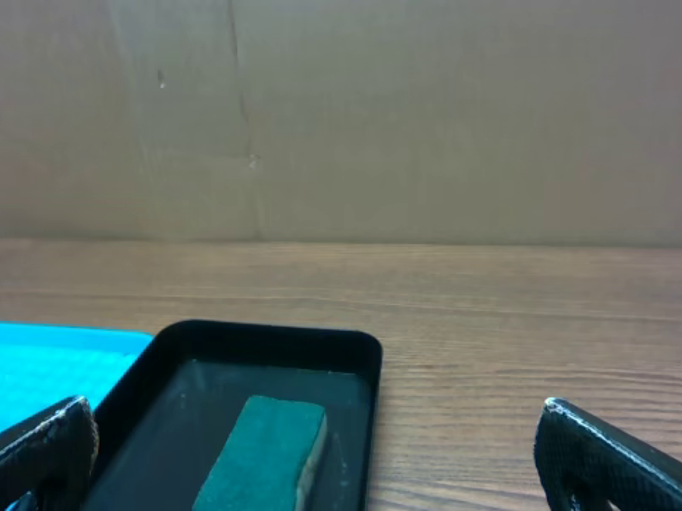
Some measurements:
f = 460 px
From this vantage point, how far off is pixel [130, 41]?
54.0cm
Estimate depth: pixel [77, 308].
49.8cm
In terms of distance to the camera, which is greater: pixel [615, 27] or pixel [262, 334]?
pixel [615, 27]
Could you estimate how far pixel [402, 439] is from the camera?
32.7cm
Check: pixel [424, 260] nearer than 30cm to camera? Reply YES or NO.
NO
Distance of pixel [462, 403] from the lens?
35.9cm
Straight-line distance, pixel [77, 308] to pixel [402, 439]?
38.5cm
